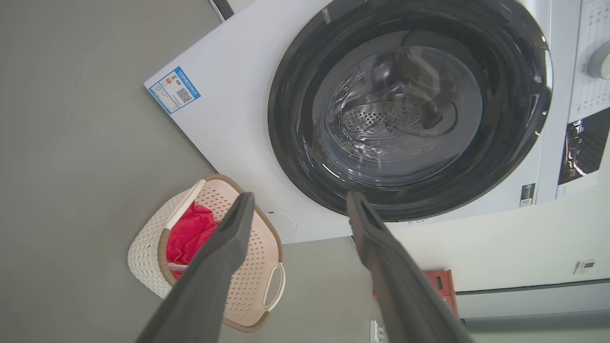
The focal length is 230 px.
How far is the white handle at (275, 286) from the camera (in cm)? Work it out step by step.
Physical size ≈ 11.2 cm
Edges: (269, 310), (282, 263)
Size in the image = sqrt((282 - 269)^2 + (310 - 263)^2) = 49 px
Distance from the camera = focal length * physical size / size in the image = 230 * 11.2 / 49 = 52.6 cm
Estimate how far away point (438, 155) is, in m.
0.527
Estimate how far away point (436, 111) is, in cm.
47.8
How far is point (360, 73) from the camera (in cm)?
45.0
